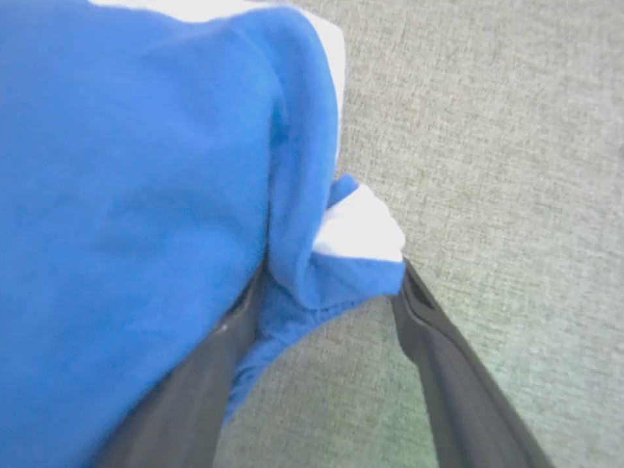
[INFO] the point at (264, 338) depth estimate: 93 millimeters.
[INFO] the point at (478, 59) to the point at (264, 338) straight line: 120 millimeters.
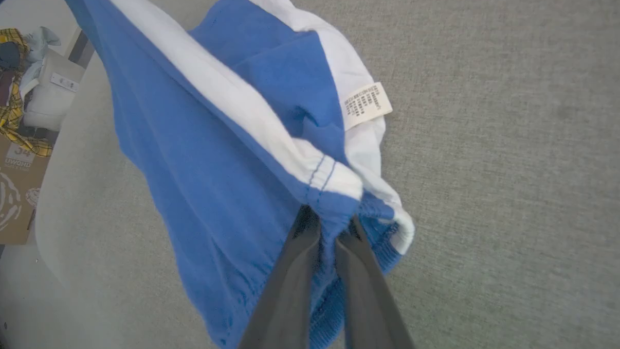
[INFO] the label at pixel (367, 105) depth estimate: 145 millimeters.
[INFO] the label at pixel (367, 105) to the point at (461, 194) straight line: 68 millimeters.
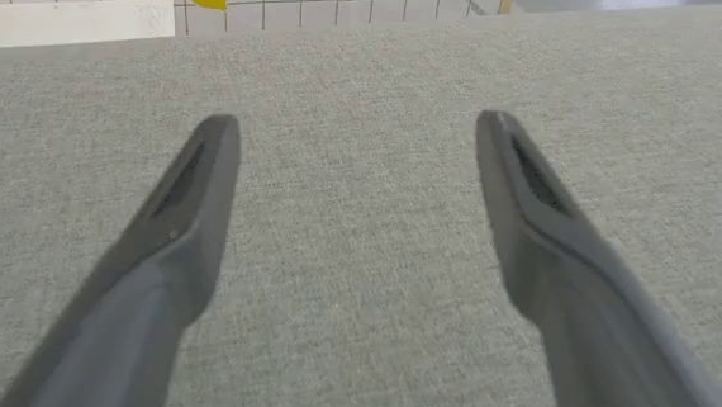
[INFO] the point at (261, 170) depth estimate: 189 millimeters.
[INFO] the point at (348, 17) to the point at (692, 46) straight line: 566 millimeters.
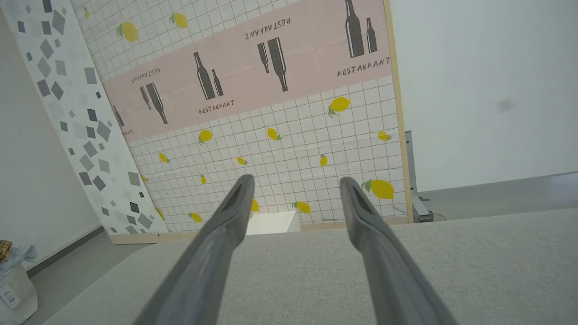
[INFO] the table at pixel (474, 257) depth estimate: 286 millimeters.
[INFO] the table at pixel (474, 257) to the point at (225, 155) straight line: 894 millimeters.
